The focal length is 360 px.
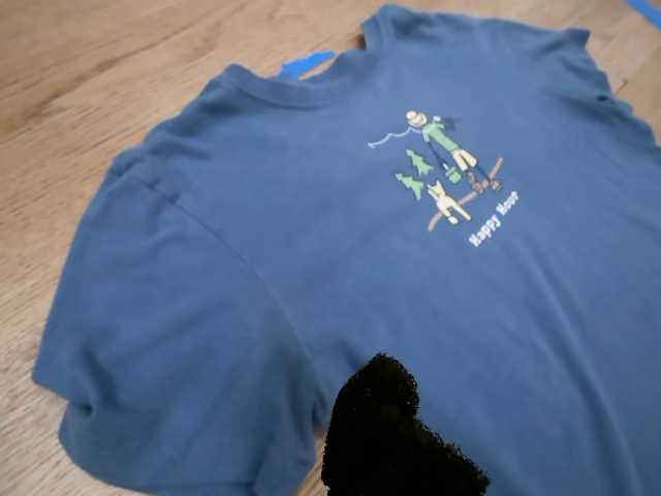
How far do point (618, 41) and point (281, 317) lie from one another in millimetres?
601

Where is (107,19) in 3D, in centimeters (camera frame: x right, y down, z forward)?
(-21.1, -21.1, 33.4)

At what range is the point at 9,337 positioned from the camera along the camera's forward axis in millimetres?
222

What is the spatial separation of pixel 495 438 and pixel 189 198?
0.27 meters

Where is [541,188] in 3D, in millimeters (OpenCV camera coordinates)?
(199, -53, 343)

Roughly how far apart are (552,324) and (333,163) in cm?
21.8

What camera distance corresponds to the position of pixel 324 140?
31.6 cm

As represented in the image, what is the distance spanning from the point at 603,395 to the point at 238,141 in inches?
13.49

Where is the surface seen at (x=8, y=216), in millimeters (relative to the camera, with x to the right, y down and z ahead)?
(-227, -19, 249)

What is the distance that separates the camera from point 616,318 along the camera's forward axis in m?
0.29

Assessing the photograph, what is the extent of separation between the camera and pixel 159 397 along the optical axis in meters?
0.22

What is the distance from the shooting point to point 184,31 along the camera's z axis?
34.8 centimetres

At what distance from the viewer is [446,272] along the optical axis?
287 millimetres

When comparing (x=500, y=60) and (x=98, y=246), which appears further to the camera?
(x=500, y=60)

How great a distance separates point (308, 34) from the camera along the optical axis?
380 mm

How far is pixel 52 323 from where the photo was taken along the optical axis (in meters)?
0.23

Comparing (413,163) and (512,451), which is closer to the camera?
(512,451)

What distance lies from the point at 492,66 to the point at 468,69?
33 mm

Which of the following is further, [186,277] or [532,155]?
[532,155]

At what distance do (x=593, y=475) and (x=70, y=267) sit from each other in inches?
14.92

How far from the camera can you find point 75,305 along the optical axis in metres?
0.23
